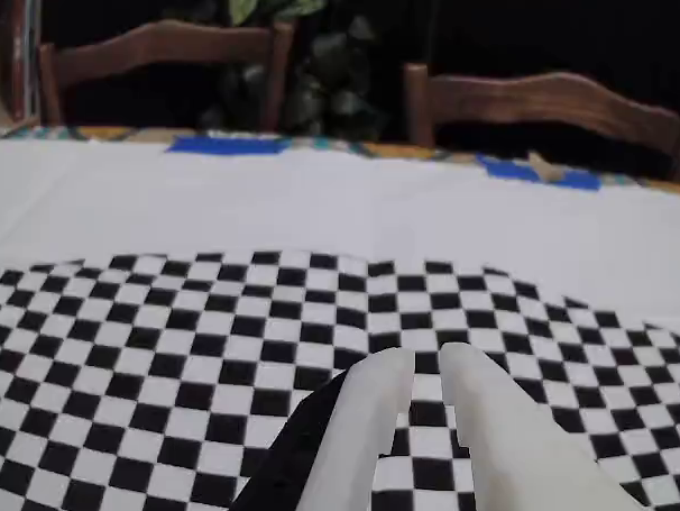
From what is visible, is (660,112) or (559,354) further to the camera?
(660,112)

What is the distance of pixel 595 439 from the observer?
293mm

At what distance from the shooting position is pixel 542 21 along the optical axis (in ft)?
3.489

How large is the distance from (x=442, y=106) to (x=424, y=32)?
43.9 centimetres

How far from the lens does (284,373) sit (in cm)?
32.2

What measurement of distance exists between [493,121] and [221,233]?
0.385 m

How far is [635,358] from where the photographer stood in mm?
357

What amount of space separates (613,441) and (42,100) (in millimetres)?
762

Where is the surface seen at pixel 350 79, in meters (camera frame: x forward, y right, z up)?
(1.044, 0.015, 0.308)

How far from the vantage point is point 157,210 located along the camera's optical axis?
1.560 ft

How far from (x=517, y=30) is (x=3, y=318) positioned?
1.035 meters

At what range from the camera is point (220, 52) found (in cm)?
80.9

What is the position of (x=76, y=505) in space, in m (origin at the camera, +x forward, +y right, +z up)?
(0.226, -0.121, -0.111)

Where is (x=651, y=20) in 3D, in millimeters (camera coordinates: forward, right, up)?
(1049, 637, 494)

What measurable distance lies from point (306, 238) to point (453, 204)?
0.143 meters

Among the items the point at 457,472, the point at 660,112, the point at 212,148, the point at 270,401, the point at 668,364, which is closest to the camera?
the point at 457,472

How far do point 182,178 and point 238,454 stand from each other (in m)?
0.319

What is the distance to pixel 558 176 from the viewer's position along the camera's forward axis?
1.997 feet

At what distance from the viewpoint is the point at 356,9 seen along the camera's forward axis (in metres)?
1.004

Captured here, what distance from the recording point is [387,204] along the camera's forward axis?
512 mm

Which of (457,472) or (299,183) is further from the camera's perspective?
(299,183)

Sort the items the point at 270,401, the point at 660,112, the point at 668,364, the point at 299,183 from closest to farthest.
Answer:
1. the point at 270,401
2. the point at 668,364
3. the point at 299,183
4. the point at 660,112

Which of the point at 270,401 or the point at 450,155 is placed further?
the point at 450,155
